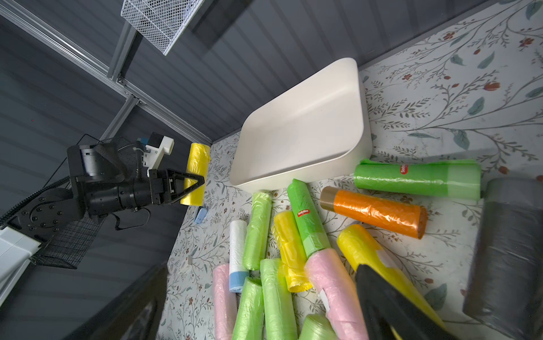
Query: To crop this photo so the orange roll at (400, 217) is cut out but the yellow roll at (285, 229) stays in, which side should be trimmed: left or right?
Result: right
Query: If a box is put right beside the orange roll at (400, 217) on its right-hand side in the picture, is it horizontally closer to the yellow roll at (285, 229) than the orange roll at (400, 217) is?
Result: no
